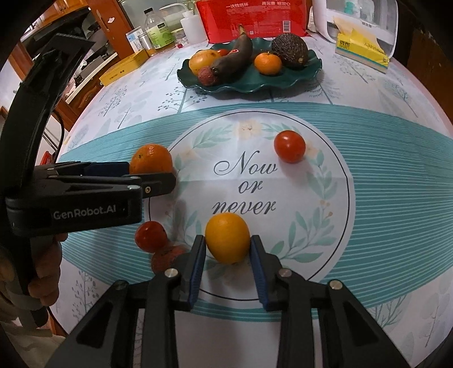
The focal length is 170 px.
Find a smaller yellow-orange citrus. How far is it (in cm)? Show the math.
Position in the image: (227, 234)
Endpoints: (223, 213), (232, 263)
Size in the image = sqrt((232 - 223)**2 + (263 - 213)**2) = 51 px
Actual size ~ 3.5 cm
Distance = focal length * actual size / size in the image = 170 * 3.5 / 51 = 11.7 cm
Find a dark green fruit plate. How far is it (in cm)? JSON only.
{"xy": [250, 81], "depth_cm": 21.1}
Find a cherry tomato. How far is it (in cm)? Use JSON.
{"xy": [288, 143], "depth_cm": 13.5}
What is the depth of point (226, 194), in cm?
15.2
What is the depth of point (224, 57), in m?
0.19
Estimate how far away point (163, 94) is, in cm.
25.7
